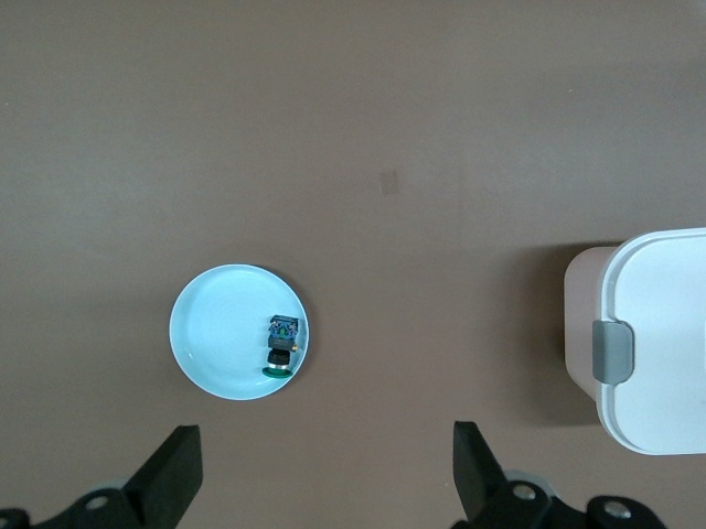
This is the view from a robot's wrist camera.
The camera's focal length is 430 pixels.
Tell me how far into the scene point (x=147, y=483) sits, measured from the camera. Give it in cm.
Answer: 11.4 centimetres
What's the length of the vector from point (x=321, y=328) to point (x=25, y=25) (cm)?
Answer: 53.9 centimetres
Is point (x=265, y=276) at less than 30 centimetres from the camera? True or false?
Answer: false
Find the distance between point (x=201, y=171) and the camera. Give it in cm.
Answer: 55.9 centimetres
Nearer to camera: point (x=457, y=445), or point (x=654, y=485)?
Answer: point (x=457, y=445)
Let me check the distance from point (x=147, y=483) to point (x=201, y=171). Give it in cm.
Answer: 50.4 centimetres
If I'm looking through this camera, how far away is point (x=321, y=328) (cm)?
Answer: 58.2 centimetres
